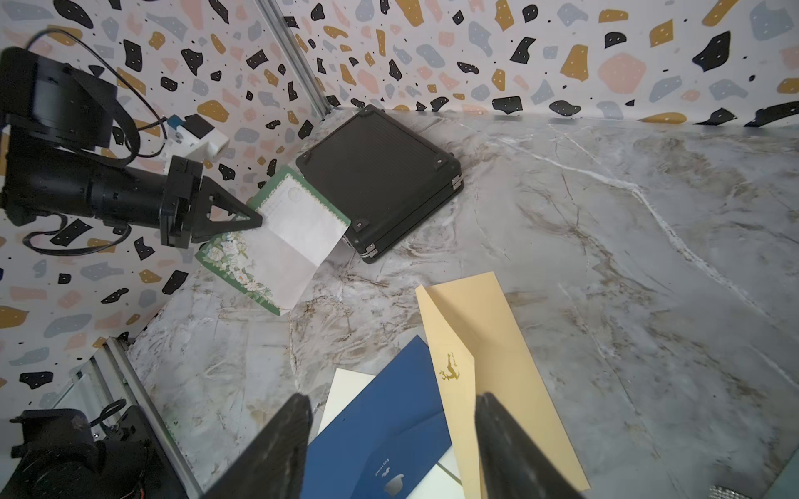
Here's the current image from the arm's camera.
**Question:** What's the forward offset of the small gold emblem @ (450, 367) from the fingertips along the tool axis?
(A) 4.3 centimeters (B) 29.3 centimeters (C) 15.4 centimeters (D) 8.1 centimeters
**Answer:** C

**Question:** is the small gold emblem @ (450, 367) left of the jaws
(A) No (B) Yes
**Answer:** A

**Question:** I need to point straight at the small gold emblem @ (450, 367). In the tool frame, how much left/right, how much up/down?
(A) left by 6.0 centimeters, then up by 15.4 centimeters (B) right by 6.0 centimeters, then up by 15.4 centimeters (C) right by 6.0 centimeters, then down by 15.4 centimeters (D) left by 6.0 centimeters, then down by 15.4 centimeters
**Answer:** C

